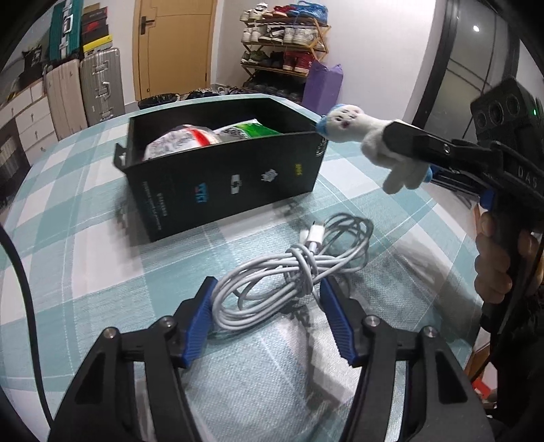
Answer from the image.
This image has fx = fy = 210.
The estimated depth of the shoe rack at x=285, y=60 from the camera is 1122 mm.
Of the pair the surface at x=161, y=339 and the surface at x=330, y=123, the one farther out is the surface at x=330, y=123.
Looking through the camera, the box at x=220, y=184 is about 155 mm away.
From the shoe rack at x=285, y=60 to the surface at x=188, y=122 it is 1399 mm.
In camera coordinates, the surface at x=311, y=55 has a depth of 1018 mm.
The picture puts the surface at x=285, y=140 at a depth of 159 mm.
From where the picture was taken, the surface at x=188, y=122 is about 205 mm away.
